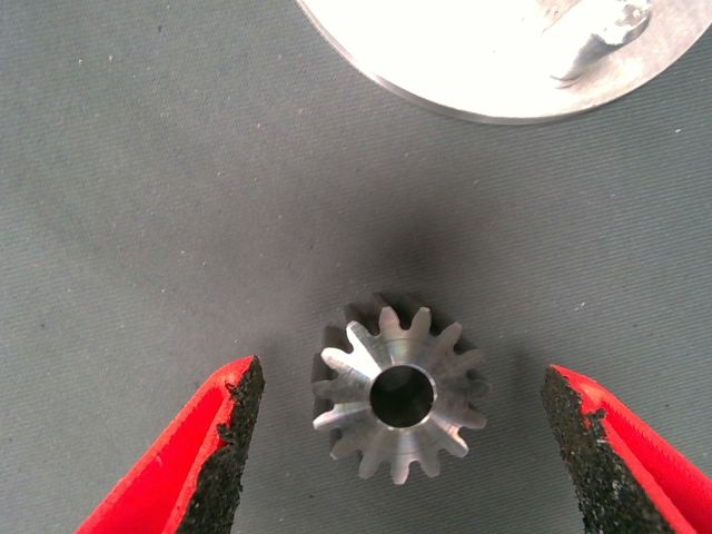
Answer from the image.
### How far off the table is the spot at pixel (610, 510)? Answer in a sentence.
It's 5.5 centimetres up.

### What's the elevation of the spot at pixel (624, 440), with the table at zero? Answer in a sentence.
It's 5.2 centimetres up.

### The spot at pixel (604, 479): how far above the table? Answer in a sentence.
It's 5.3 centimetres up.

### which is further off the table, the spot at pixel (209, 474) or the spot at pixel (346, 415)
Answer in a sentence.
It's the spot at pixel (209, 474).

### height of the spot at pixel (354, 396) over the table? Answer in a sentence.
Its height is 2.6 centimetres.

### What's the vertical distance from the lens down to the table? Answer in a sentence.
The camera is at 11.9 centimetres.

